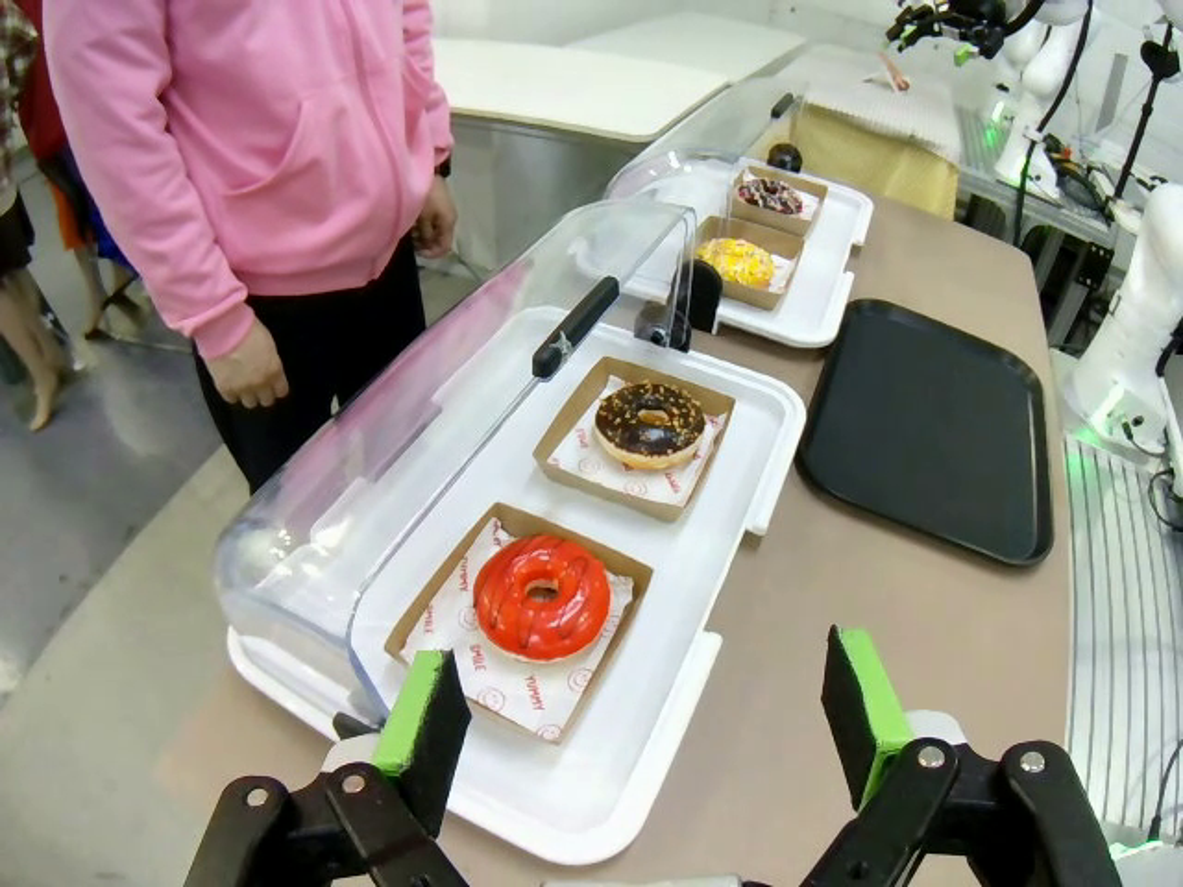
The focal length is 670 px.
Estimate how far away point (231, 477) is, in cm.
162.5
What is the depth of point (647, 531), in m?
0.518
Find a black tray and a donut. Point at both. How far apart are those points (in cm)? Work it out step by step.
Black tray: at (926, 433), depth ≈ 61.7 cm
Donut: at (540, 592), depth ≈ 45.5 cm
Difference across the image ≈ 39.0 cm
Depth difference = 61.7 - 45.5 = 16.2 cm
Total distance = sqrt(difference across the image^2 + depth difference^2) = sqrt(39.0^2 + 16.2^2) = 42.2 cm
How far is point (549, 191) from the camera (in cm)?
243.2
